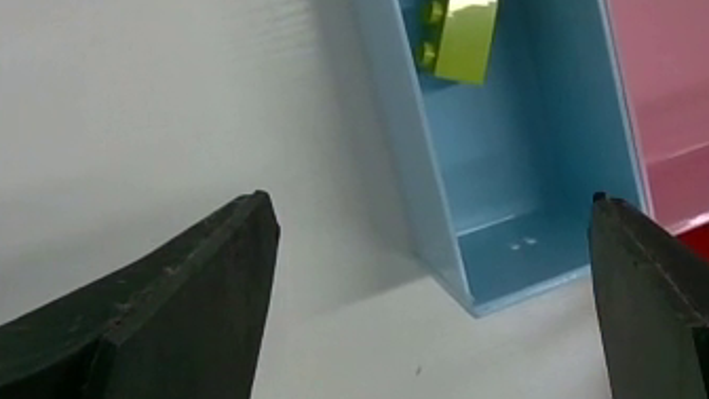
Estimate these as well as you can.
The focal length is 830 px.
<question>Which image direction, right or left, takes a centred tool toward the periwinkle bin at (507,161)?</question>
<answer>Right.</answer>
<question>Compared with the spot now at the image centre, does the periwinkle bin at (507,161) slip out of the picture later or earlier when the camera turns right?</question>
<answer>Later.</answer>
